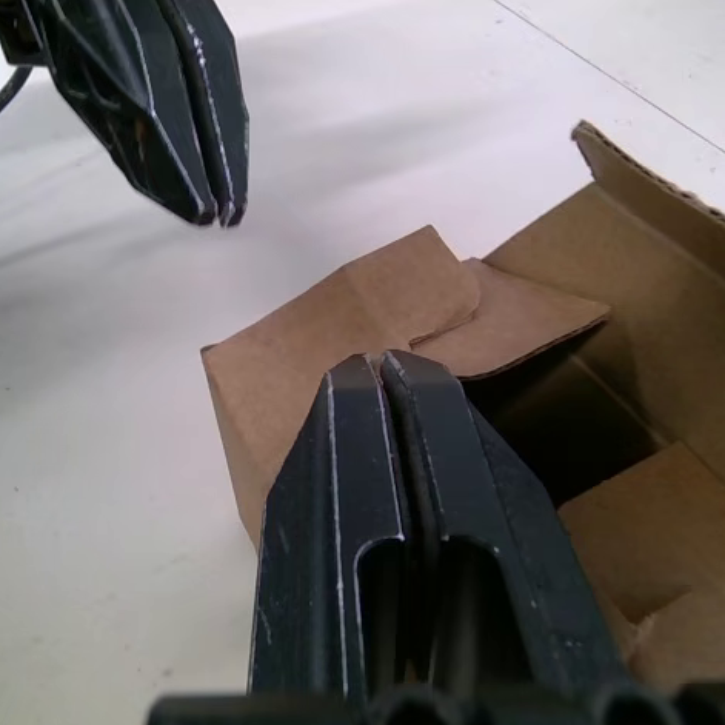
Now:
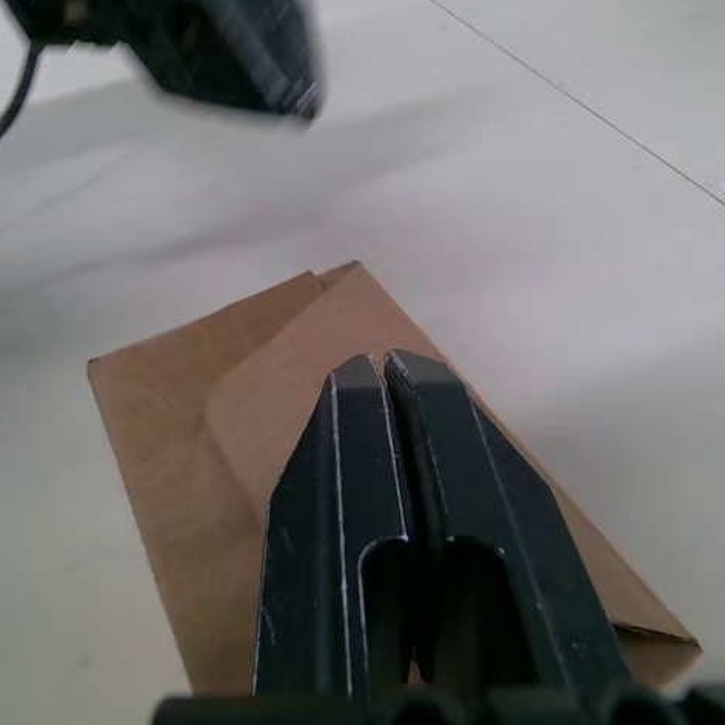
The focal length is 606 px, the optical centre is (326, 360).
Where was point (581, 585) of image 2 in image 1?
on the gripper
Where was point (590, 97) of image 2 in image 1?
[663, 97]
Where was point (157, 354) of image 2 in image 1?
[282, 350]
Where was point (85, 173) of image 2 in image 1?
hidden
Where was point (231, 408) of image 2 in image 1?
hidden
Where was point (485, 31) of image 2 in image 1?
[548, 28]
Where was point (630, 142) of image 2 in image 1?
[708, 144]
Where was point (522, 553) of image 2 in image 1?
on the gripper
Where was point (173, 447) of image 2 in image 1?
hidden
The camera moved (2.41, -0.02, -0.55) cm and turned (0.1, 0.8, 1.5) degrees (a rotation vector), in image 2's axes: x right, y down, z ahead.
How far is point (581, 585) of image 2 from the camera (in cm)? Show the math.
In image 1: it moves with the camera, so can't triangulate
Depth ≈ 5.7 cm
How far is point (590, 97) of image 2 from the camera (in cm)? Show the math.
In image 1: (663, 97)
Lens distortion: small
Without the rotation = (663, 97) rotated by (-0.1, -0.8, -1.5) degrees = (645, 92)
Shift in x = 645 - 590 = 55 px
Pixels from centre = 645 - 326 = 319 px
Depth = (focal length · move right - pixels from centre · move ahead) / shift = (606 · 2.41 - 319 · (-0.55)) / 55 = (1460.46 - (-175.45)) / 55 = 1635.91 / 55 = 29.7 cm
